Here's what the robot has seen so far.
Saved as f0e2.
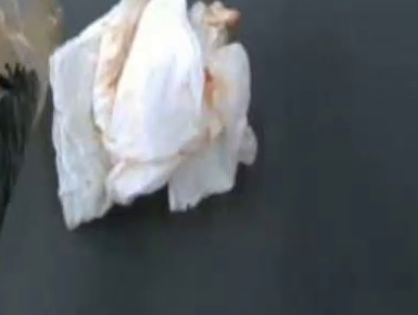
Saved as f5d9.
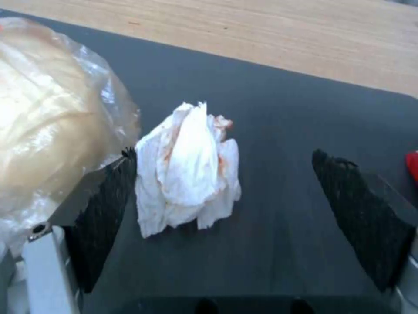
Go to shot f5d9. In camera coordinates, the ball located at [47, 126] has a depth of 8.7 cm.
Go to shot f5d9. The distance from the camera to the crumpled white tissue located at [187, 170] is 10.5 cm.
